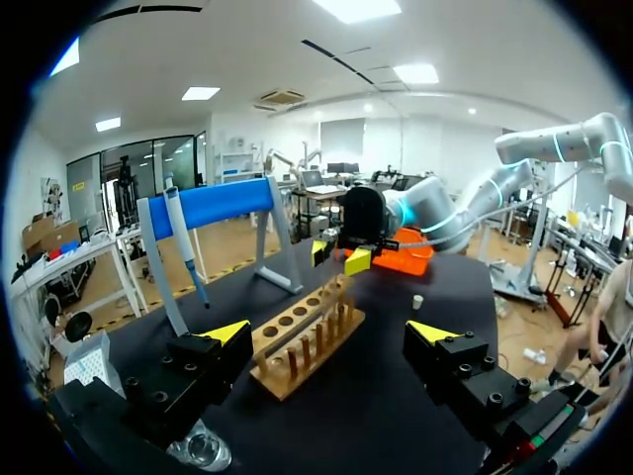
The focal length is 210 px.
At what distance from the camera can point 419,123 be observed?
4129 mm

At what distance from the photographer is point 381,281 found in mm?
544

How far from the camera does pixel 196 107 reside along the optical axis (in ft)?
9.858

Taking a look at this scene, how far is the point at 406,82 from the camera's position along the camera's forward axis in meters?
2.503

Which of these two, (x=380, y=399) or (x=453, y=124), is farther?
(x=453, y=124)

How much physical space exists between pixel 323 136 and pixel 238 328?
22.094 feet

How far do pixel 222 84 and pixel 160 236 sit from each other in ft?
11.920

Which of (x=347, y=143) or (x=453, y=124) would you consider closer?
(x=453, y=124)

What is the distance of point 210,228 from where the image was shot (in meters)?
3.608

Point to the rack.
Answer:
(302, 339)

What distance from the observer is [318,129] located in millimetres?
5860

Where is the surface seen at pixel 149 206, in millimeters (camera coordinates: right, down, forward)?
(-283, -66, 241)

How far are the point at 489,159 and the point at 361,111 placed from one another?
329.2 centimetres

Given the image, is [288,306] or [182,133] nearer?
[288,306]

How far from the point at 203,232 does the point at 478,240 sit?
501.5 cm

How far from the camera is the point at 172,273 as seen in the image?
1.990 m

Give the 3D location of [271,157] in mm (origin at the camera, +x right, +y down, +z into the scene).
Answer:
(-787, -1267, 2703)

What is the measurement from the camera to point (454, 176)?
411.7 centimetres
